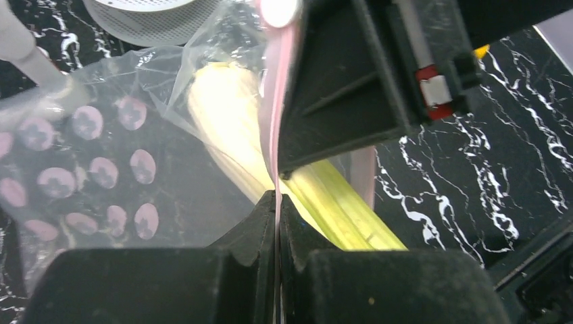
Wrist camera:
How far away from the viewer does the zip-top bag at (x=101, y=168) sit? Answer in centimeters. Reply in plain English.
The zip-top bag at (x=101, y=168) appears at a camera distance of 34 centimeters.
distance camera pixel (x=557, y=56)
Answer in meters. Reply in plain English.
The range from the camera to pixel (x=557, y=56) is 0.48 meters.
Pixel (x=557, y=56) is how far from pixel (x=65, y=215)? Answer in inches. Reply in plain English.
The direct distance between pixel (x=65, y=215) and pixel (x=557, y=56) works out to 30 inches.
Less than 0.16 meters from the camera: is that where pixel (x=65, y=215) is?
no
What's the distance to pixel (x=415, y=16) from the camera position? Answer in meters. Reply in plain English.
Along the camera's viewing axis, pixel (x=415, y=16) is 0.09 meters out.
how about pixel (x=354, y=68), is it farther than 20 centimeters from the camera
no
